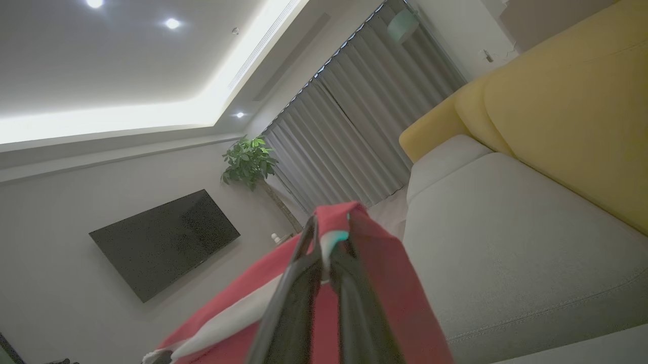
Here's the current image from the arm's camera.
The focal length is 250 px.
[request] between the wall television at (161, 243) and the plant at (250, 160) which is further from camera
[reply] The plant.
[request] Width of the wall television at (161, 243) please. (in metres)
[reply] Approximately 0.722 metres.
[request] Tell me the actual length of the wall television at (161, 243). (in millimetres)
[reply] Approximately 1179 millimetres.
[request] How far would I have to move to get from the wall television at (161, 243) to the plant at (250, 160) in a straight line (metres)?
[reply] Approximately 1.531 metres.
